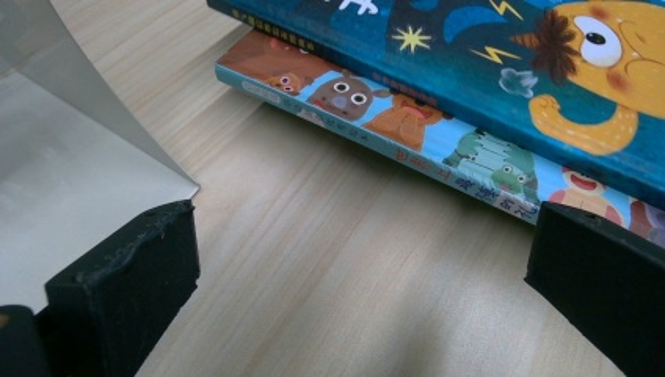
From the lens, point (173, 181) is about 15.7 cm away.
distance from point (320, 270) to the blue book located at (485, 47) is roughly 11.8 cm
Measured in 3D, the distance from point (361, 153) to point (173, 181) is 9.0 cm.
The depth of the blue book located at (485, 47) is 14.6 cm.
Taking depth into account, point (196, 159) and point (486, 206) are 13.9 cm apart.
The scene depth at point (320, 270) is 14.0 cm.
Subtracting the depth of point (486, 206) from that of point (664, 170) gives -3.9 cm.
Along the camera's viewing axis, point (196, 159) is 16.5 cm out.
